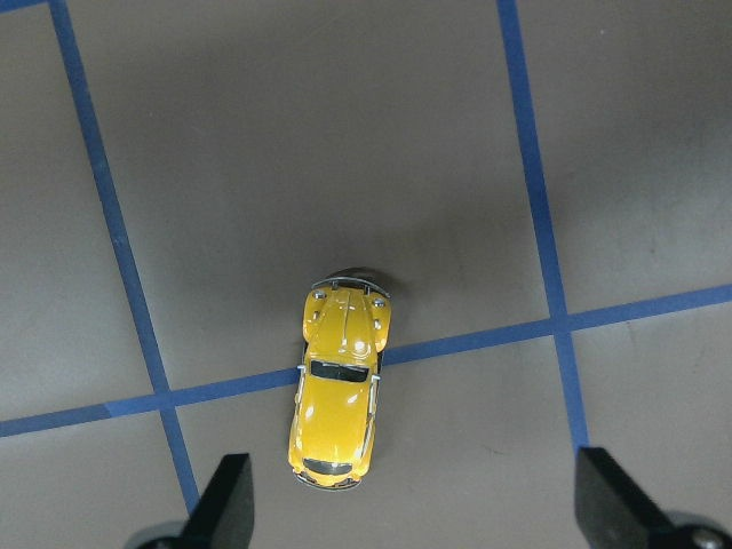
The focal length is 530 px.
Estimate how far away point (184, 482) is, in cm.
32.7
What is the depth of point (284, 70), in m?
0.29
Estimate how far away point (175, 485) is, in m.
0.33
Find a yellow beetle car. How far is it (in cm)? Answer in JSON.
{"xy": [347, 317], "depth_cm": 28.3}
